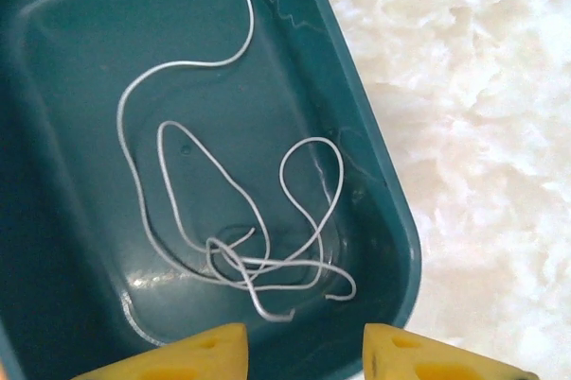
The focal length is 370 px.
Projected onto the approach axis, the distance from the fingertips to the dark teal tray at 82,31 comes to 151 mm.
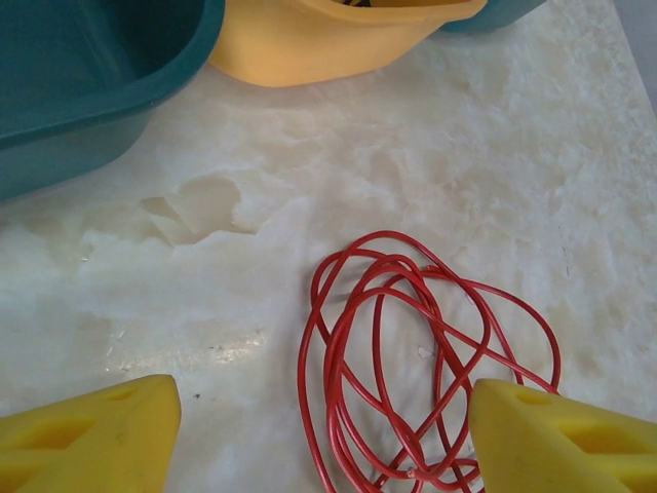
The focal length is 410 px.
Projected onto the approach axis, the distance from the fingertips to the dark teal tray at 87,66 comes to 92 mm.
